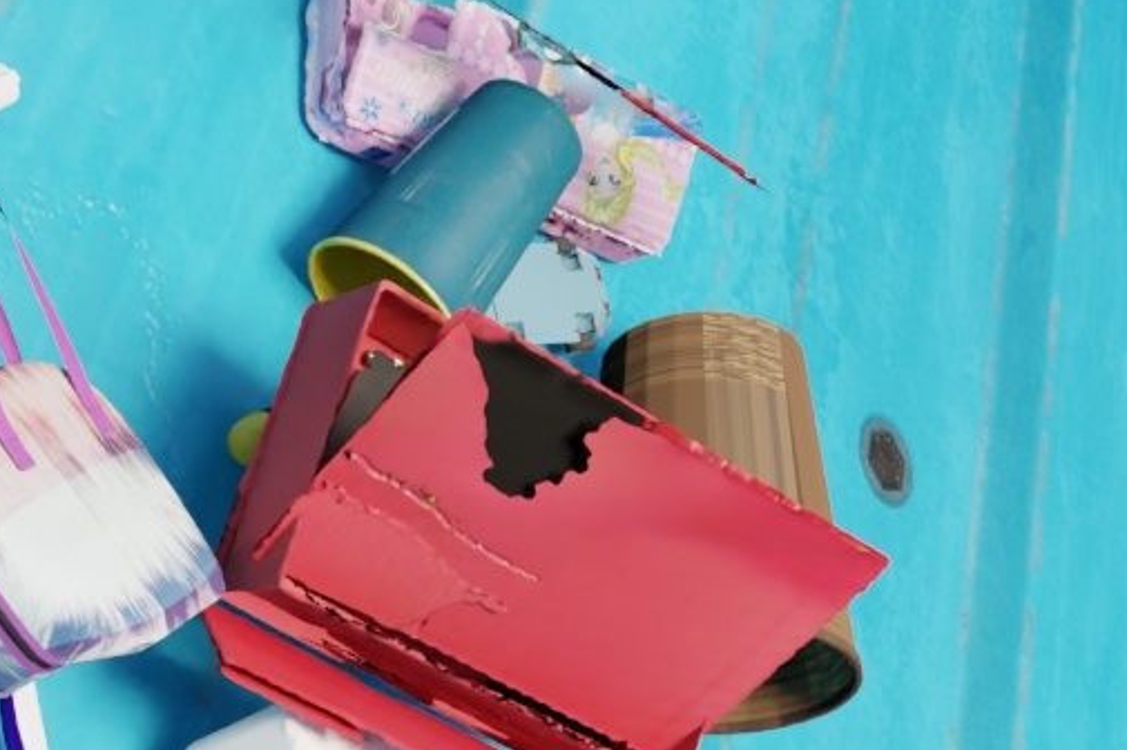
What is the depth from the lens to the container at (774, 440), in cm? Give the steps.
Edge pixels: (683, 312), (811, 720)
True span across the view: about 20.1 cm
Apparent span = sqrt((811 - 683)^2 + (720 - 312)^2) = 428 px
Focal length: about 2050 px
Depth = focal length * true span / apparent span = 2050 * 20.1 / 428 = 96.3 cm
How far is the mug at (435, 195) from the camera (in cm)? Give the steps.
Edge pixels: (323, 300), (538, 89)
True span across the view: about 13.2 cm
Apparent span = sqrt((538 - 323)^2 + (300 - 89)^2) = 301 px
Depth = focal length * true span / apparent span = 2050 * 13.2 / 301 = 89.9 cm
